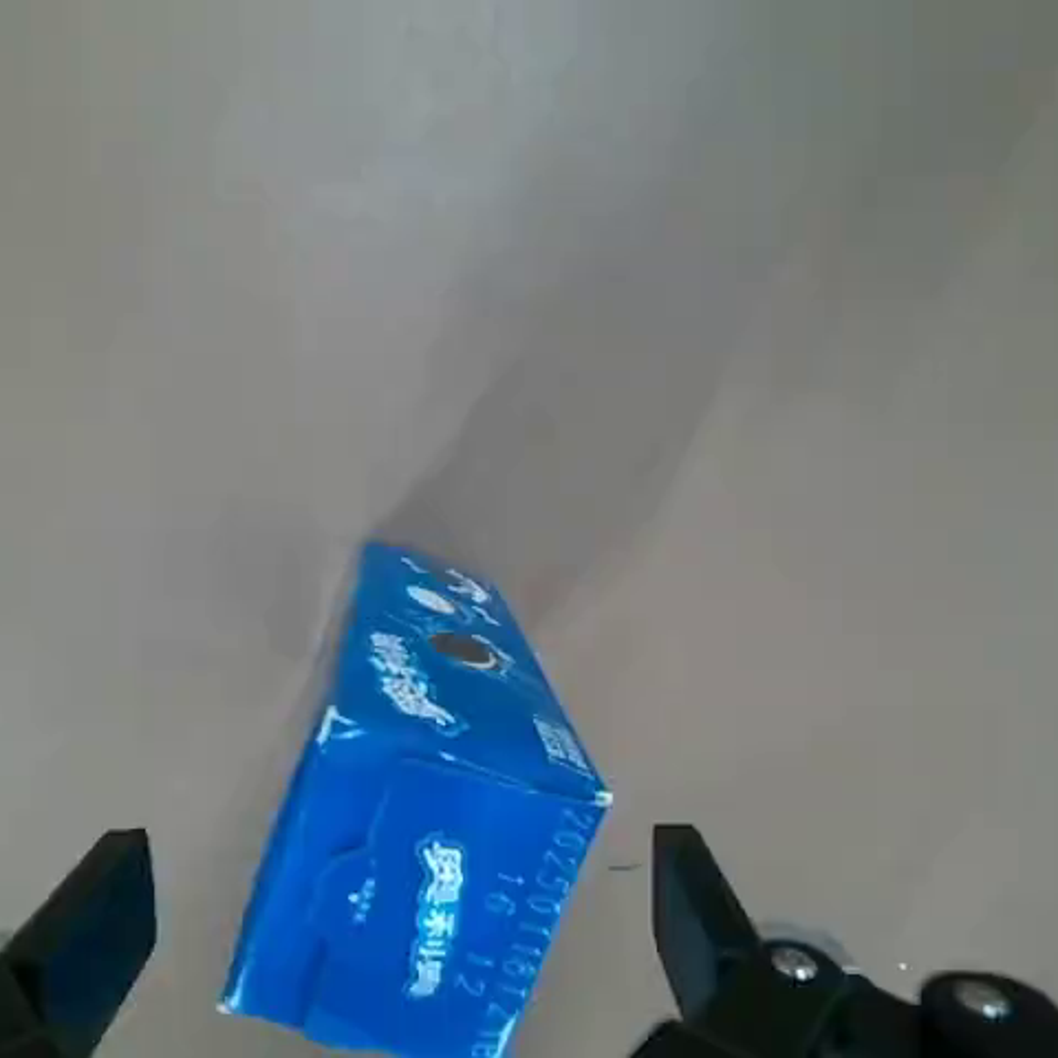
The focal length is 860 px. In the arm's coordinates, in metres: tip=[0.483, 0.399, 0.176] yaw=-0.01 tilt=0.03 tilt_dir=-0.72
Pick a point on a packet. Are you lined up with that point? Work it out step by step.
Packet: pixel (433, 812)
Where the gripper would land: (410, 831)
Error right in the image ~ 0.004 m
Error up in the image ~ 0.009 m
Image right, in the arm's axes = (cos(yaw), sin(yaw)) = (cos(-0.01), sin(-0.01)) = (1.000, -0.010)
Image up, in the arm's axes = (-sin(yaw), cos(yaw)) = (0.010, 1.000)
Move = error right * image right + error up * image up = 0.004 * (1.000, -0.010) + 0.009 * (0.010, 1.000) = (0.004, 0.009) m
New position = tip + move = (0.483, 0.399) + (0.004, 0.009) = (0.487, 0.408) m
Length of the move = sqrt(0.004**2 + 0.009**2) = 0.010 m
Lined up (within 0.02 m)? 0.010 < 0.02, so yes
